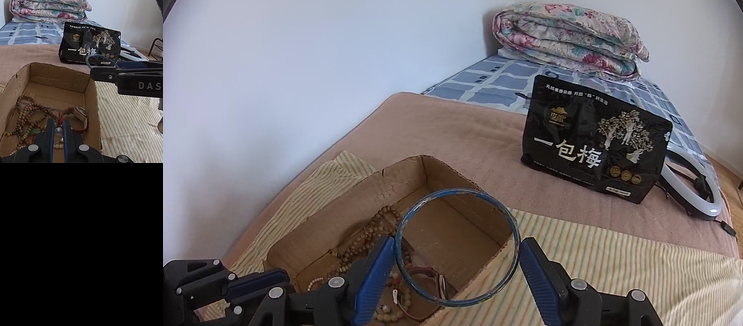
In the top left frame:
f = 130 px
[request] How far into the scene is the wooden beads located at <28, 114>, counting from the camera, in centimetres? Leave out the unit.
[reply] 23.8
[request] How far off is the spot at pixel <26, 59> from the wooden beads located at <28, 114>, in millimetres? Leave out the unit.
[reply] 260
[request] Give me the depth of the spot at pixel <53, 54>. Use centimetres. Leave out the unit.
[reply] 49.8
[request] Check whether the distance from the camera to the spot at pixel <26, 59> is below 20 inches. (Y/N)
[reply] Y
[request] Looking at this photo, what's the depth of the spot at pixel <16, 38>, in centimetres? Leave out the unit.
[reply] 60.8
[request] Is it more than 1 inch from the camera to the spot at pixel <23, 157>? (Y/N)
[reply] Y
